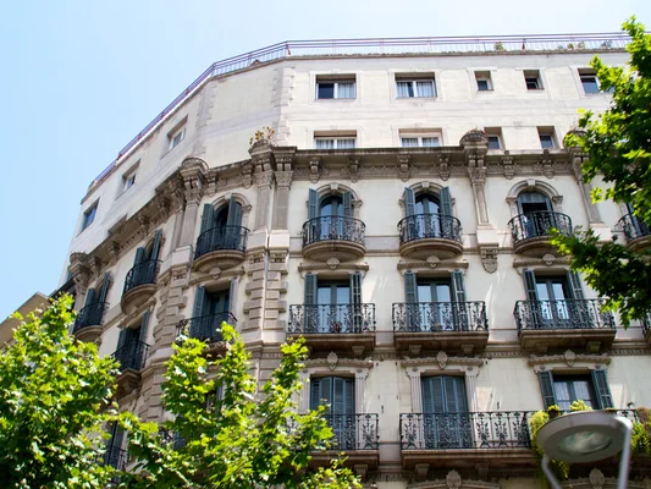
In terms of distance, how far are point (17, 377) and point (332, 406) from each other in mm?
7936

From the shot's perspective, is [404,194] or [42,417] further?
[404,194]

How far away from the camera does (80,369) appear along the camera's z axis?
12.8 metres

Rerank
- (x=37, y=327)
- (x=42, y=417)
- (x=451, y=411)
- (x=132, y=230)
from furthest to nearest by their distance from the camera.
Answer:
(x=132, y=230)
(x=451, y=411)
(x=37, y=327)
(x=42, y=417)

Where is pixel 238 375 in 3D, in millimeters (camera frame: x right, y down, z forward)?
(-1664, 2521, 13526)

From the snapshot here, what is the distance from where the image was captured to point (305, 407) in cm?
1776

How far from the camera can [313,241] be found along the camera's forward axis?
21.0 meters

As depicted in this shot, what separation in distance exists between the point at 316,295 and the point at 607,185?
33.5 feet

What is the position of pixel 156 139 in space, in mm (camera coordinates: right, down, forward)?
(-7084, -4390, 29671)

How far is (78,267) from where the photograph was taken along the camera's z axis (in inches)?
1084

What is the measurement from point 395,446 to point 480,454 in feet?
6.72

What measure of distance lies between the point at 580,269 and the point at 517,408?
220 inches

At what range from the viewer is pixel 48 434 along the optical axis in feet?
38.3

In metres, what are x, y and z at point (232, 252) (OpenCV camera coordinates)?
(-2.77, 0.24, 21.03)

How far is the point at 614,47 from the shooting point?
27.5m

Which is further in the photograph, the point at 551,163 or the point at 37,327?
the point at 551,163

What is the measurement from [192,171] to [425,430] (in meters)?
11.9

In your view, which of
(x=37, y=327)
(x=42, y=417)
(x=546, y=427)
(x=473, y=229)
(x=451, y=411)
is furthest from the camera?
(x=473, y=229)

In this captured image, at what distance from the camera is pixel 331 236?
20937 millimetres

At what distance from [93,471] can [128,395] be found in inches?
349

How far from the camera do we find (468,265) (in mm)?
20456

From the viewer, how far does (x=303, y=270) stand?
2059 cm
